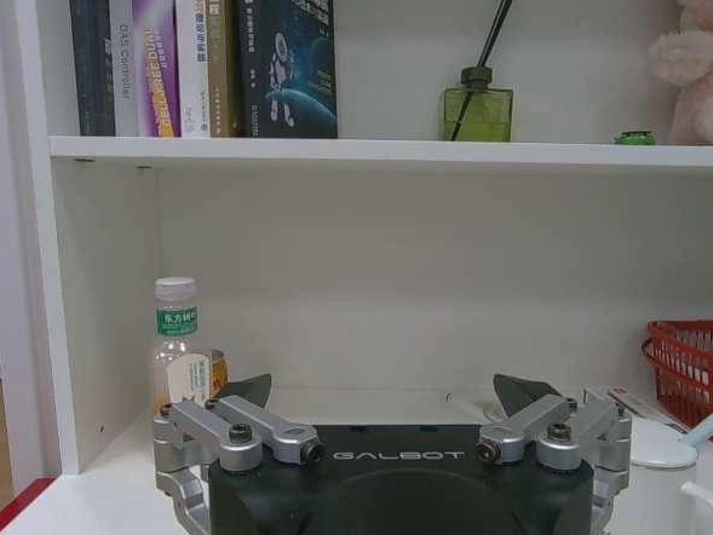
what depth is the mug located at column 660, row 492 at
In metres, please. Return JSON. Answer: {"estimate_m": 0.350}
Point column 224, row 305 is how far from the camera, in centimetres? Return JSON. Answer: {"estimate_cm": 68.7}
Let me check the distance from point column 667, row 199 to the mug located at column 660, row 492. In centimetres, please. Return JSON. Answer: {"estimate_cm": 45.8}
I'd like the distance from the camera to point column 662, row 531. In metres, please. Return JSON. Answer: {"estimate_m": 0.353}
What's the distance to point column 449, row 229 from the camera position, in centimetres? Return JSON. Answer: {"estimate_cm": 66.7}
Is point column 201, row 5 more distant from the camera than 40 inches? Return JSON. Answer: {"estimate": false}
